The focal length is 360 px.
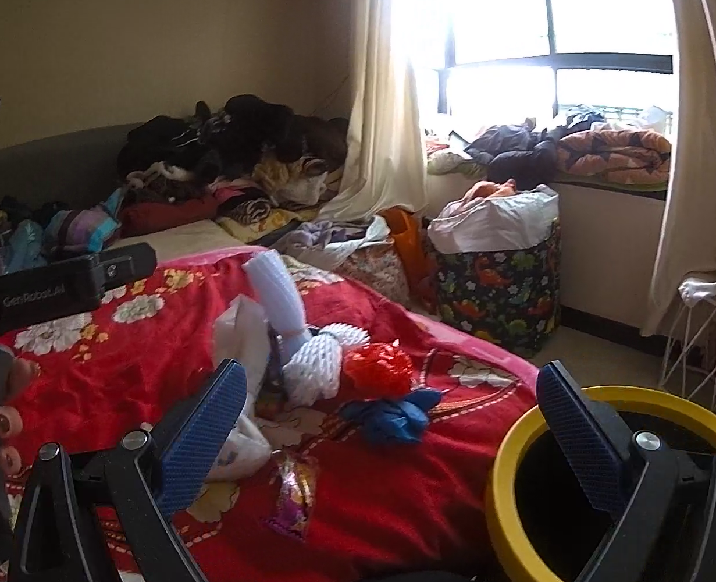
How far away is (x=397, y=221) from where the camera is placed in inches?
69.61

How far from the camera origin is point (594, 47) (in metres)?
1.42

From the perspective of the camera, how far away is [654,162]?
949mm

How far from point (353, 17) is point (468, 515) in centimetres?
232.2

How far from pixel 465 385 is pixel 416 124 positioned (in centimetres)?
170.9

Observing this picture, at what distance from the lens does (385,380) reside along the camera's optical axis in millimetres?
276

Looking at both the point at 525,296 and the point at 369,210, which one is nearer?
the point at 525,296

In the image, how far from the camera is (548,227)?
1.15 metres

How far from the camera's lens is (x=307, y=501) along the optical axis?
0.22 metres

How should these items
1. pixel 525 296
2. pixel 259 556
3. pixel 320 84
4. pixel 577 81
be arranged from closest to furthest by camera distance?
pixel 259 556 → pixel 525 296 → pixel 577 81 → pixel 320 84

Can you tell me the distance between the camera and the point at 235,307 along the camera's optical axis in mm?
323

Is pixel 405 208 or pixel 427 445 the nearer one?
pixel 427 445

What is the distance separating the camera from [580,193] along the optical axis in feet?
4.06

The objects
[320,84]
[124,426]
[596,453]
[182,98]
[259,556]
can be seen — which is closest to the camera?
[596,453]

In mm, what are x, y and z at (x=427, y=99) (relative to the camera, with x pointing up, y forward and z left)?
(1410, 2323, -489)

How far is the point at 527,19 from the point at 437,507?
2.67m

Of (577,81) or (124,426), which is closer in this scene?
(124,426)

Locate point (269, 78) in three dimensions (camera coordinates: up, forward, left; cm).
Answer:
(159.5, 232.3, 71.6)

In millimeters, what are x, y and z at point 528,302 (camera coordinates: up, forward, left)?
(-50, 1188, -613)

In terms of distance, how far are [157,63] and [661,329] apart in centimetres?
322.0

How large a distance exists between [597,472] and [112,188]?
229.9cm

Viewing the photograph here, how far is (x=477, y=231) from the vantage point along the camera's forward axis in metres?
1.17

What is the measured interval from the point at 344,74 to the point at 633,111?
6.310 feet
